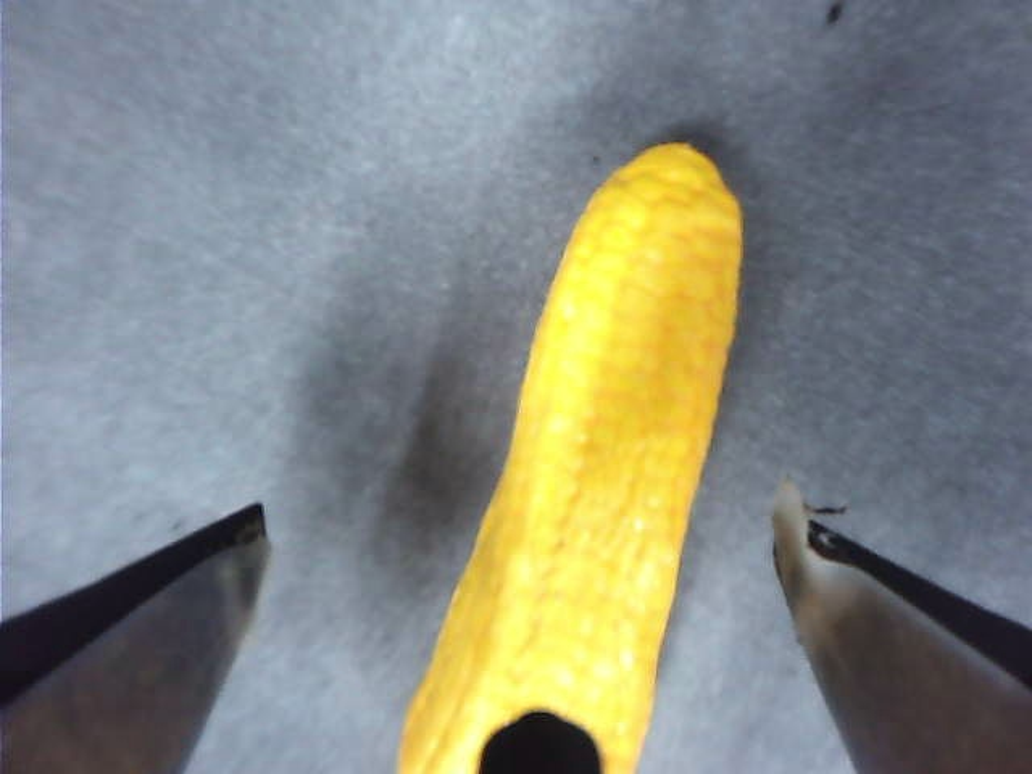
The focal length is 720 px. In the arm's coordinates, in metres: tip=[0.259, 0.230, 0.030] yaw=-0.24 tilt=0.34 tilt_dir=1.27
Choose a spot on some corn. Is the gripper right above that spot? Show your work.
Corn: pixel (629, 402)
Going straight down, the gripper lands at: (528, 524)
Offset right in the picture ≈ 0.016 m
Offset up in the picture ≈ 0.023 m
Picture right, in the arm's axes = (cos(yaw), sin(yaw)) = (cos(-0.24), sin(-0.24)) = (0.971, -0.238)
Picture up, in the arm's axes = (-sin(yaw), cos(yaw)) = (0.238, 0.971)
Move = offset right × picture right + offset up × picture up = 0.016 × (0.971, -0.238) + 0.023 × (0.238, 0.971) = (0.021, 0.019) m
Goal = tip + move = (0.259, 0.230) + (0.021, 0.019) = (0.280, 0.249) m
Distance to move = √(0.021² + 0.019²) = 0.028 m
Lined up (within 0.02 m)? 0.028 ≥ 0.02, so no
